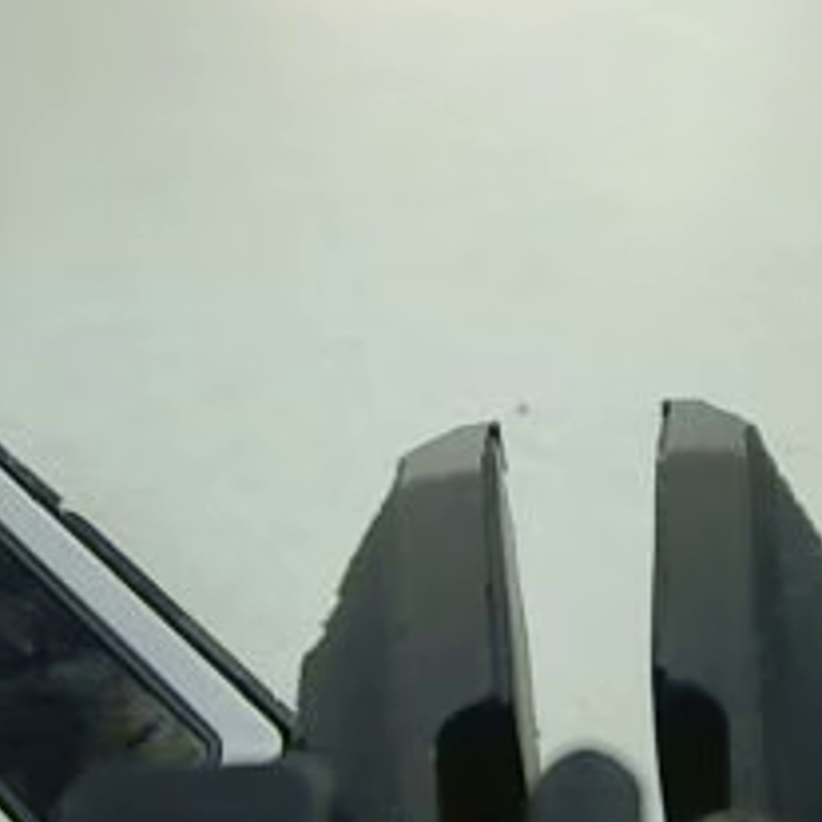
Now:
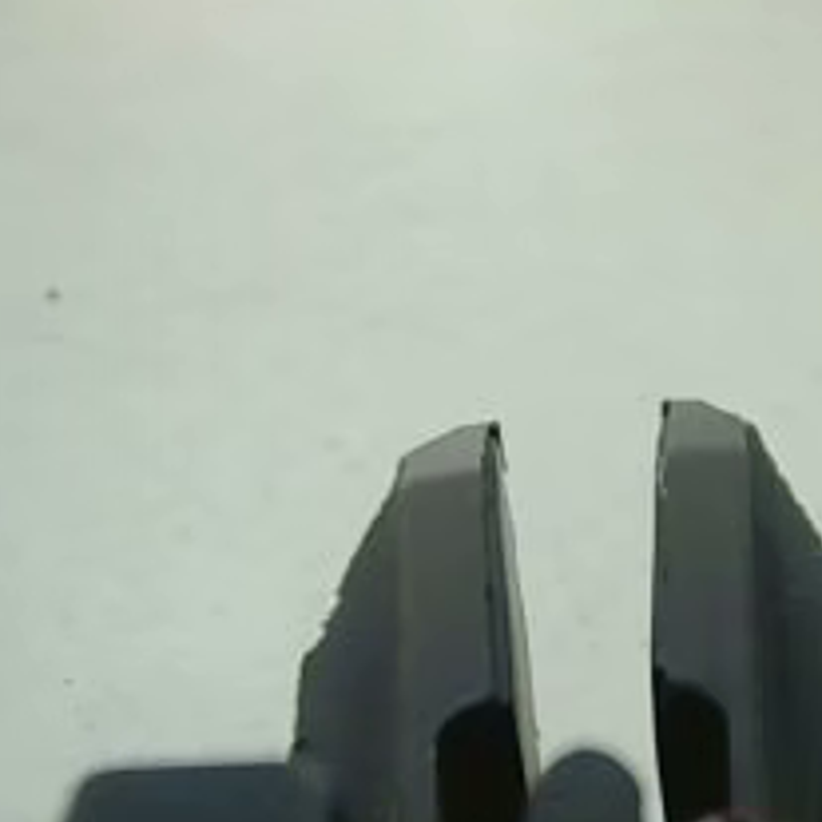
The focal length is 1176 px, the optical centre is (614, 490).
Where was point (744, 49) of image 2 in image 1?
out of view
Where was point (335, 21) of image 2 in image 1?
[704, 165]
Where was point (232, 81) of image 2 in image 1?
[628, 219]
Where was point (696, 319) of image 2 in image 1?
out of view
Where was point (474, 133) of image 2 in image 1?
out of view
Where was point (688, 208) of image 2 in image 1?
out of view
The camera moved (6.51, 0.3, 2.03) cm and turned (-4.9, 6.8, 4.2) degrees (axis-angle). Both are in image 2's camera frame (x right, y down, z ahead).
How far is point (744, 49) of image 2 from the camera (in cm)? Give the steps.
Same point in image 1: out of view, so can't triangulate
Depth by eye ~ 44.4 cm
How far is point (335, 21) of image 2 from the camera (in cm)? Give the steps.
Same point in image 1: (704, 165)
Lens distortion: small
With the camera's turn undone = (704, 165) rotated by (4.9, -6.8, -4.2) degrees = (536, 53)
Shift in x = 536 - 335 = 201 px
Pixels from centre = 536 - 614 = -78 px
Depth = (focal length * move right - pixels from centre * move ahead) / shift = (1176 * 6.51 - (-78) * 2.03) / 201 = (7655.76 - (-158.34)) / 201 = 7814.1 / 201 = 38.9 cm
